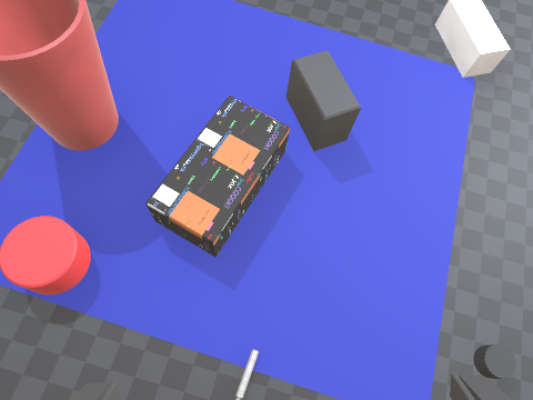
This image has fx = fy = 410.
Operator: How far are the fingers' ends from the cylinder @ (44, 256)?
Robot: About 20.7 cm from the cylinder @ (44, 256).
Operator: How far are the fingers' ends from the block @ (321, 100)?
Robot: About 22.3 cm from the block @ (321, 100).
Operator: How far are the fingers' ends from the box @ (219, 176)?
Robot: About 18.6 cm from the box @ (219, 176).
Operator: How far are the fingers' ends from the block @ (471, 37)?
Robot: About 34.7 cm from the block @ (471, 37).
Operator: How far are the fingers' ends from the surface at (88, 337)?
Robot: About 20.6 cm from the surface at (88, 337).
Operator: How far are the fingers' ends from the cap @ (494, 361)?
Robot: About 22.0 cm from the cap @ (494, 361).
